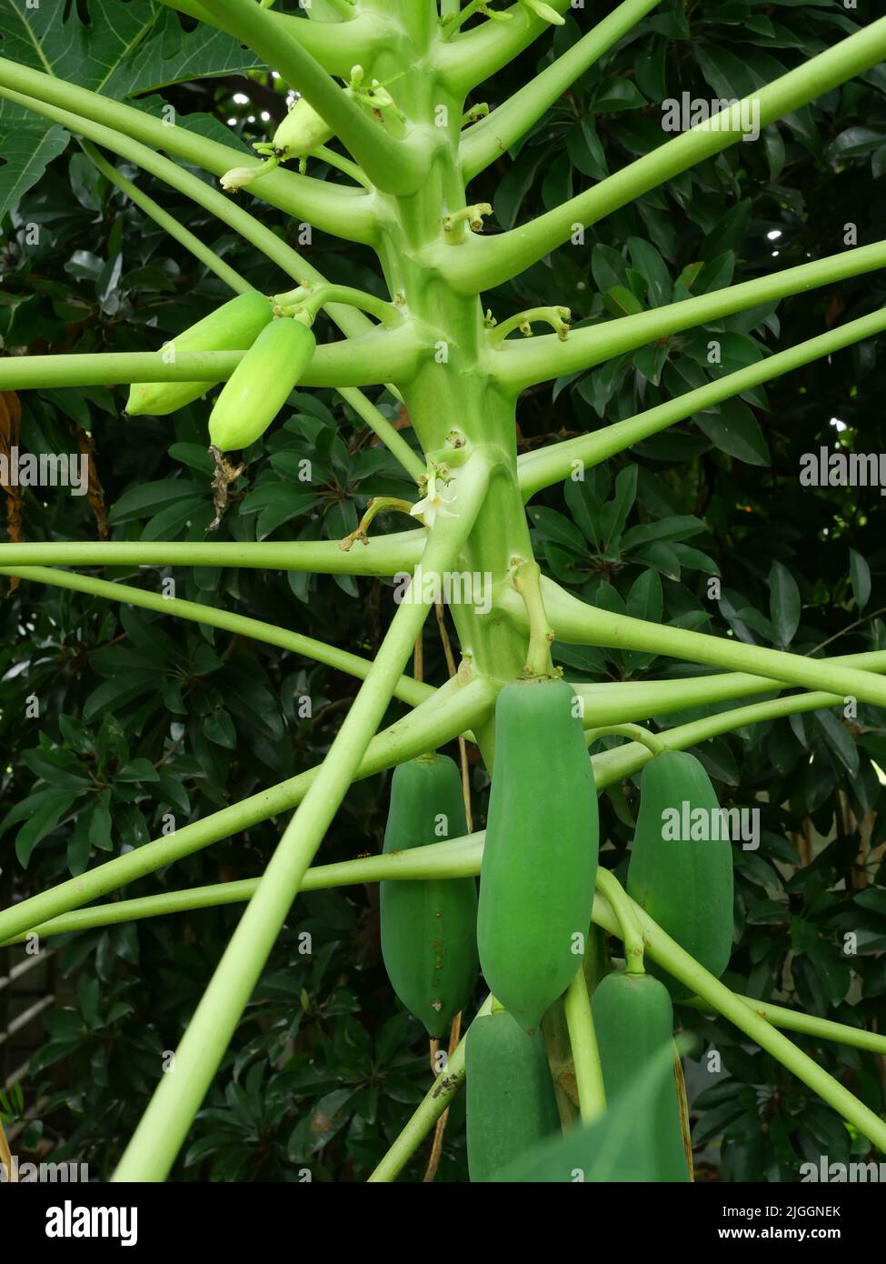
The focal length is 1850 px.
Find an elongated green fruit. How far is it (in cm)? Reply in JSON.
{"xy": [536, 849], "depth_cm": 136.5}
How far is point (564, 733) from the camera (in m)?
1.386
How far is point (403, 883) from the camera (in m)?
1.623
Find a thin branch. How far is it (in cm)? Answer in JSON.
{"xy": [291, 867], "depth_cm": 119.1}
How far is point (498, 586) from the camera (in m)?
1.587
